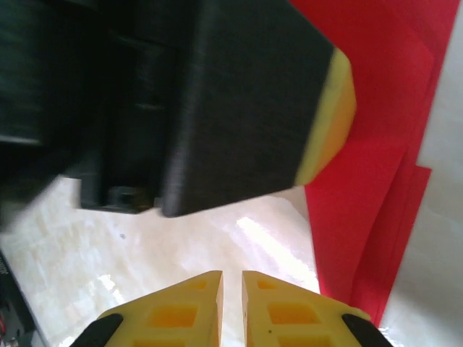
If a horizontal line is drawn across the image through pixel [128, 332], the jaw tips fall above it.
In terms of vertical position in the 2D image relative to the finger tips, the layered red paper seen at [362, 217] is further up.
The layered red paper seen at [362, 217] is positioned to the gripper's right.
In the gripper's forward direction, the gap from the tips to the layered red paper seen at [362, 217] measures 0.018 metres.
